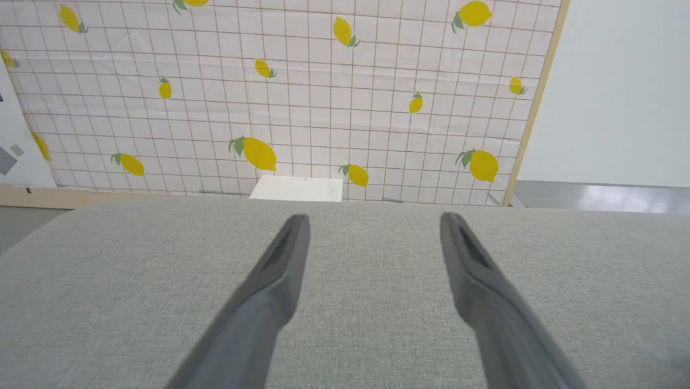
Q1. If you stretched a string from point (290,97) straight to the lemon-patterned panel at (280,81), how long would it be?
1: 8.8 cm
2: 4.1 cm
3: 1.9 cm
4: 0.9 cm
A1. 2

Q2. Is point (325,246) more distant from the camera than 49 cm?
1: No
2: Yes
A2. 1

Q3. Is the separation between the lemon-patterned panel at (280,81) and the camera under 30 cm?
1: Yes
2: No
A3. 2

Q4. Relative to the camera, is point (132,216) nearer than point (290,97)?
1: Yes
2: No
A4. 1

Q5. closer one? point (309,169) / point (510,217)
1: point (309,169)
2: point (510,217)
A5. 2

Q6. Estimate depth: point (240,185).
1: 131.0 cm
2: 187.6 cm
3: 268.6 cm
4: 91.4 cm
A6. 4

